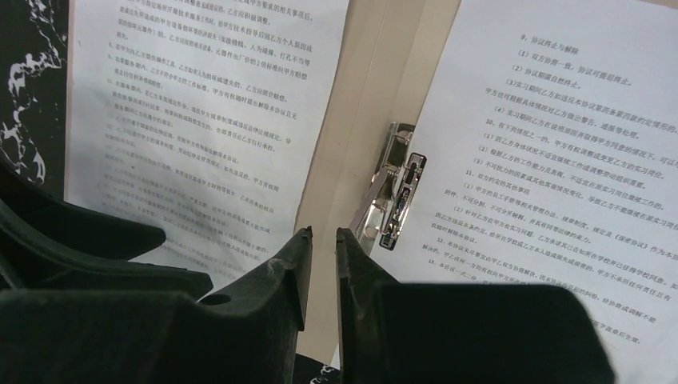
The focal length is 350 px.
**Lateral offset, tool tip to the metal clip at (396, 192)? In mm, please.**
I need to move sideways to line up with the metal clip at (396, 192), and the move is 47 mm to the right.

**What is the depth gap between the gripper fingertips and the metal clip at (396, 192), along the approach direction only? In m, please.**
Counting only the direction the gripper points, the metal clip at (396, 192) is ahead of the jaw tips by 0.068 m.

